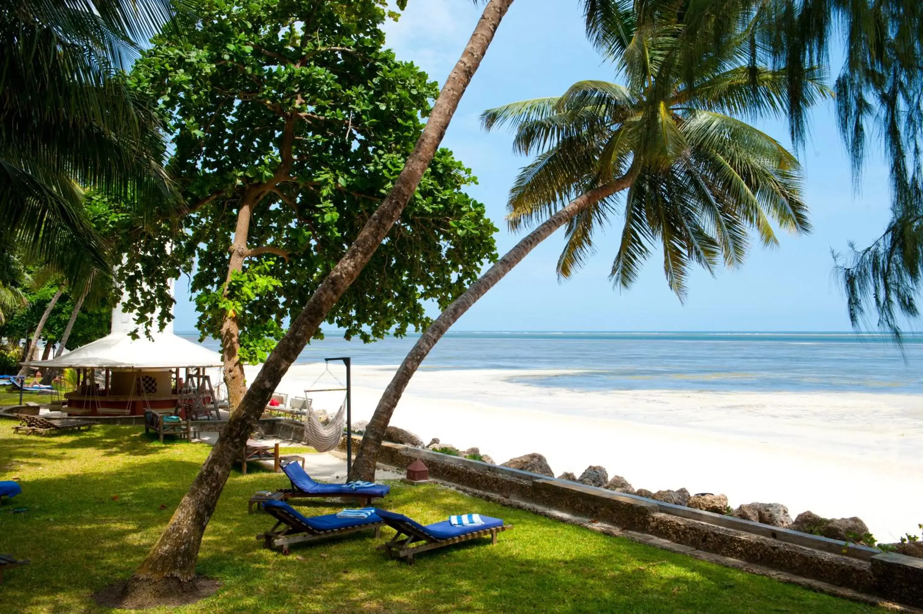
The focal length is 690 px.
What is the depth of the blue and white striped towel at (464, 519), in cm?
675.8
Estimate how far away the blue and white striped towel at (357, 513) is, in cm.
703.1
